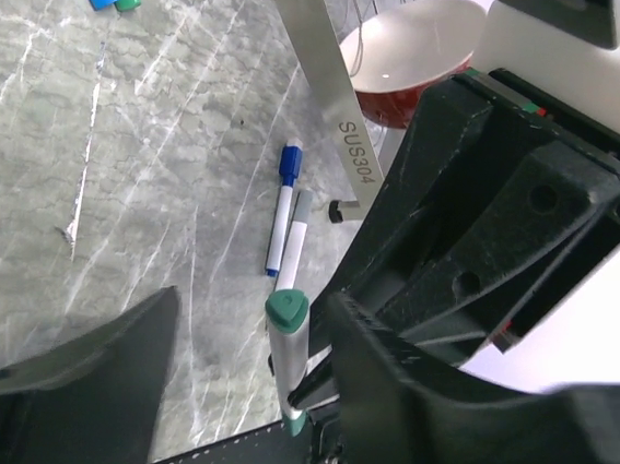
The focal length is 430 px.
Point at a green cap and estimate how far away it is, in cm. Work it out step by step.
Position in the image: (288, 305)
Edge pixels: (273, 323), (303, 292)
Apparent size = sqrt((303 - 273)^2 + (323 - 292)^2) = 43 px
Real size ≈ 1.2 cm
Distance from the camera = focal length * real size / apparent size = 430 * 1.2 / 43 = 12.0 cm
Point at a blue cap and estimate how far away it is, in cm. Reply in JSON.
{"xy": [290, 161], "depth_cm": 33.4}
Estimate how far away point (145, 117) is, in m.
0.227
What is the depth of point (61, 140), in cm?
18.8
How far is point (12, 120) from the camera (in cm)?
17.1
